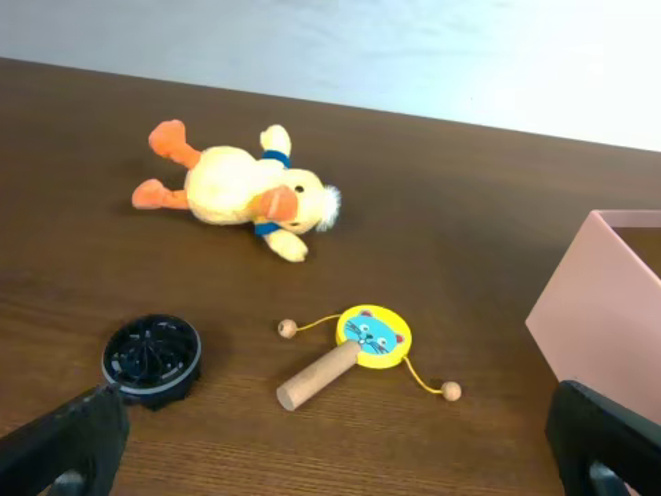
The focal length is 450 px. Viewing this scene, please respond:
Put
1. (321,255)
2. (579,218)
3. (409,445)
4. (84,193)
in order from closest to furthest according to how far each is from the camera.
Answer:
(409,445) → (321,255) → (84,193) → (579,218)

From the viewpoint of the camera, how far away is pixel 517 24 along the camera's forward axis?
0.519m

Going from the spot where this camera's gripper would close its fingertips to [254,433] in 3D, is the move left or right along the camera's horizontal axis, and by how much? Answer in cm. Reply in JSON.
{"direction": "left", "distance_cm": 4.2}

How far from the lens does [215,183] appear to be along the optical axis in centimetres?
33.5

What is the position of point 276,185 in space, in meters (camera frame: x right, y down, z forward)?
(-0.041, -0.047, 0.340)

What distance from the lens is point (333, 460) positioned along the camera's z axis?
0.765 ft

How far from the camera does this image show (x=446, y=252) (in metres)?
0.378

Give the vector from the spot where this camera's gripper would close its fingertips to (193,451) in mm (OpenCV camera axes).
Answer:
(-71, 70, 134)

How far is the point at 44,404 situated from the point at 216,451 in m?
0.097

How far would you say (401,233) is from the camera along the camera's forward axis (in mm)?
392

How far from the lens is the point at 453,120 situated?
60.0 centimetres

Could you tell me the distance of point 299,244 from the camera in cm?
34.3

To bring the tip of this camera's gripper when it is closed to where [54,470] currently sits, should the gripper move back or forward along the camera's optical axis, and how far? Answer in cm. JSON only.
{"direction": "back", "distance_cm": 2.2}

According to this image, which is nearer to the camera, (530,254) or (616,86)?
(530,254)

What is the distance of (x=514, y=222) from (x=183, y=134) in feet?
1.010

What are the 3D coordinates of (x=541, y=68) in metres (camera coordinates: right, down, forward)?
(0.263, -0.223, 0.547)

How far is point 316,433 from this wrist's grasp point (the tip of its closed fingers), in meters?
0.164

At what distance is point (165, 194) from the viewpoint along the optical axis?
34.3 centimetres

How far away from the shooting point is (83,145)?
447 mm

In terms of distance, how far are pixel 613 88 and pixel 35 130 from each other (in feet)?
2.206

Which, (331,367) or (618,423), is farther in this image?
(331,367)

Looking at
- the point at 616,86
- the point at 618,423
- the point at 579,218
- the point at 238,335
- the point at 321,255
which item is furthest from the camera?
the point at 616,86

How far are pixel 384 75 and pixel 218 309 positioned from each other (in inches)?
15.78

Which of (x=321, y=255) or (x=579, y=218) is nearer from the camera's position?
(x=321, y=255)

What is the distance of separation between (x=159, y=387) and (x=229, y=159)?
17.8 centimetres

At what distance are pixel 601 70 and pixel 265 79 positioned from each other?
42.4 cm

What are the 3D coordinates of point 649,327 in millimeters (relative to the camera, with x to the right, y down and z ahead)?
(155, 39, 212)
